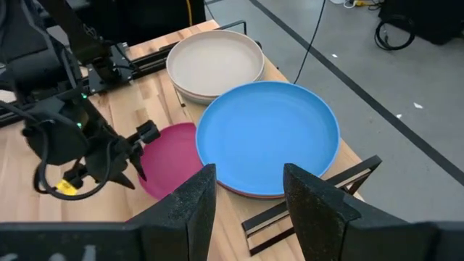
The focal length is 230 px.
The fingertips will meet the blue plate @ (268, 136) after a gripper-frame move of 4.8 centimeters to the right, 7.9 centimeters down and 23.7 centimeters forward.
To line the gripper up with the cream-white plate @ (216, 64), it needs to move 4.0 centimeters to the left.
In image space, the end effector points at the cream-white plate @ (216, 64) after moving up.
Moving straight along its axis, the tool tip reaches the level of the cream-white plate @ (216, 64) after 42.7 centimeters.
